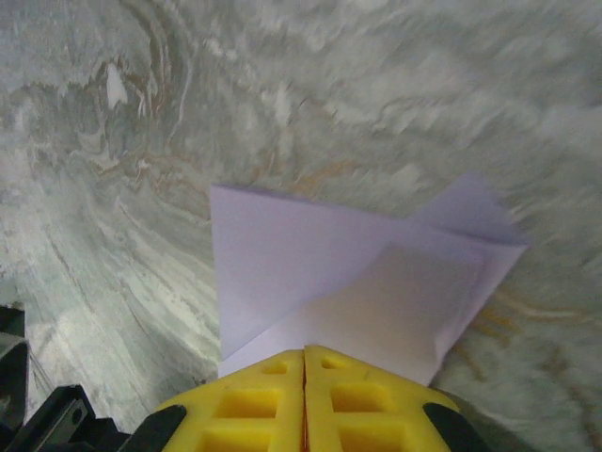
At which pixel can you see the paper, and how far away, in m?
(357, 274), 0.080 m

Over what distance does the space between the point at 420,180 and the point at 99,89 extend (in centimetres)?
16.3

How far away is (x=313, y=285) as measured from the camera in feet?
0.29

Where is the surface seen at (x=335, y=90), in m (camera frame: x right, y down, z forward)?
(0.007, -0.028, 0.075)

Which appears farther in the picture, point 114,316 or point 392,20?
point 114,316

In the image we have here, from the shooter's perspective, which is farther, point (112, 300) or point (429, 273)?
point (112, 300)

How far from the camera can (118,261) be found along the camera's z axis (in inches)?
7.63

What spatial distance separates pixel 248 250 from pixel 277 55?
2.07 inches

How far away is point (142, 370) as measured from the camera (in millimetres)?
199

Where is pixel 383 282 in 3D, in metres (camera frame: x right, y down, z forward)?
(0.017, 0.011, 0.075)

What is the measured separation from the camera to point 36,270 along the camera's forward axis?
0.40 meters

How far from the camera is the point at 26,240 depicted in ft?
1.33

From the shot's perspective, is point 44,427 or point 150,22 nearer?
point 150,22

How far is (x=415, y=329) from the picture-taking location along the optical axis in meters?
0.07

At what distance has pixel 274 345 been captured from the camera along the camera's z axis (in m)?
0.11

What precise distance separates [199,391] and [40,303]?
0.45 meters

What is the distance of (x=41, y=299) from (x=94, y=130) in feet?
1.06

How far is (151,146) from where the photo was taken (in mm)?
139
